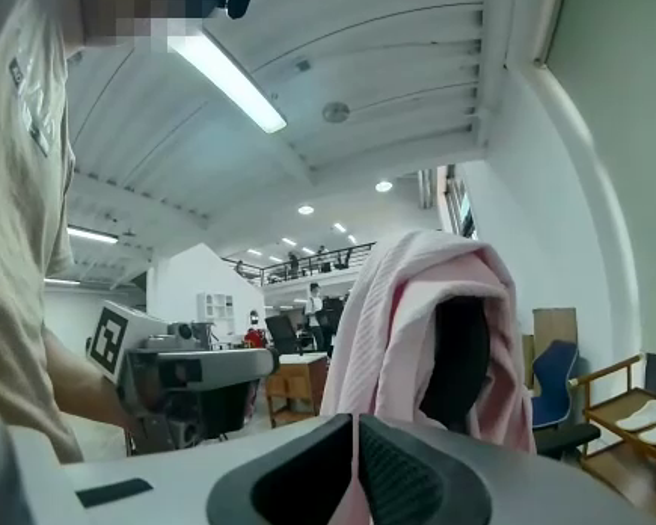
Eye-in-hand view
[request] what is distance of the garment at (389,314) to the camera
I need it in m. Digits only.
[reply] 0.14
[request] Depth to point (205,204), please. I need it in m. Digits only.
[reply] 3.15
